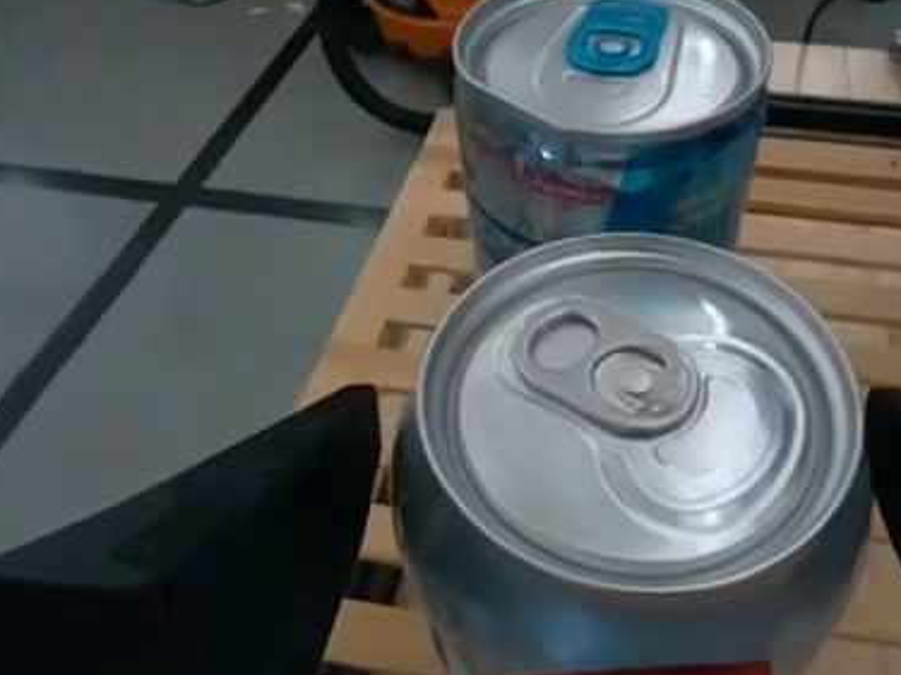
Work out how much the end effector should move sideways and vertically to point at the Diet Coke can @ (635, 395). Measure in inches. left by 0.1, then up by 0.5
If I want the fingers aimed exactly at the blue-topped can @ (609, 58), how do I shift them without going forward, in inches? left by 0.1, then up by 1.9
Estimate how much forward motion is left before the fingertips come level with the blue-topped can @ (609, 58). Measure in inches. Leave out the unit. 1.3
